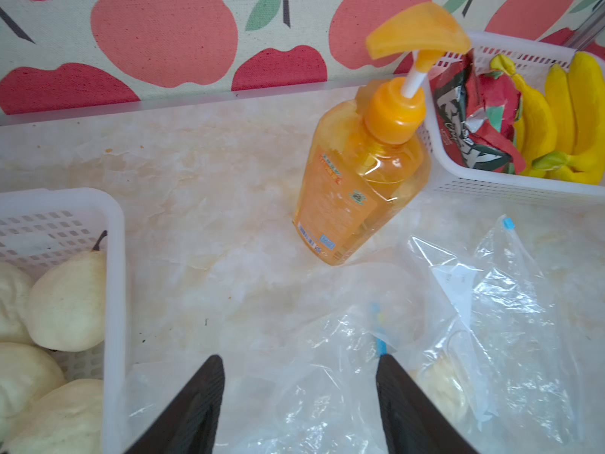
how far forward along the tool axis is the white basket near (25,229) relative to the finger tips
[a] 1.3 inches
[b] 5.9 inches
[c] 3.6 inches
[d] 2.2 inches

[b]

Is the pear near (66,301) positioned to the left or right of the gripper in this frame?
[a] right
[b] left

[b]

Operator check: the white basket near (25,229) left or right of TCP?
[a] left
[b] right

[a]

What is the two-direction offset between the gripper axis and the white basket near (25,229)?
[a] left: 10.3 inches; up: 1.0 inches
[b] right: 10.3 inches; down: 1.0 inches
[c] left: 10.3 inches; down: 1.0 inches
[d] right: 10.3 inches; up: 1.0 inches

[c]

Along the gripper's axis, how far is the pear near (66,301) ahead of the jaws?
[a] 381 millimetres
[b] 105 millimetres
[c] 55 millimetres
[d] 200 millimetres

[b]

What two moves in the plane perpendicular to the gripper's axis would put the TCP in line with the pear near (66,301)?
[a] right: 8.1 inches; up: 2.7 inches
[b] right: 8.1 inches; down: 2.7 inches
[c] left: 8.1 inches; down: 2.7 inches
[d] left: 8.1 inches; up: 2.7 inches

[c]

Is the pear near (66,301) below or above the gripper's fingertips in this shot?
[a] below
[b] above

[b]

